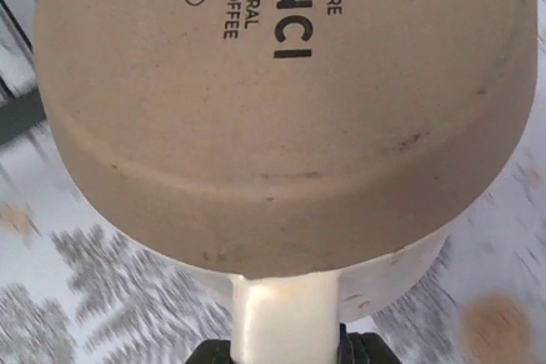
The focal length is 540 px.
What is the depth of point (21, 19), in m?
0.251
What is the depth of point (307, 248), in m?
0.077
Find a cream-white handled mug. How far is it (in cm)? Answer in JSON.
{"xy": [285, 23], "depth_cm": 8.1}
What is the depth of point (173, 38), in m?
0.082
